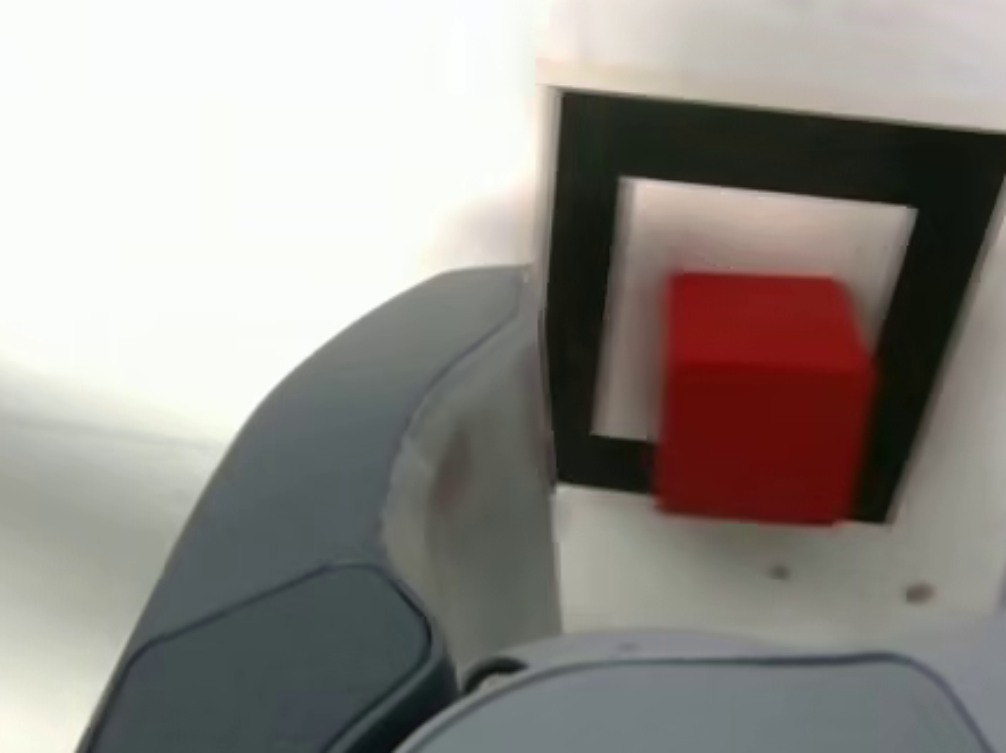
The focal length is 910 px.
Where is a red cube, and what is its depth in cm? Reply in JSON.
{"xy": [770, 374], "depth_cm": 17.5}
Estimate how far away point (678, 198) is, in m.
0.20
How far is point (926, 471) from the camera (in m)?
0.23
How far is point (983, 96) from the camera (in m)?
0.18
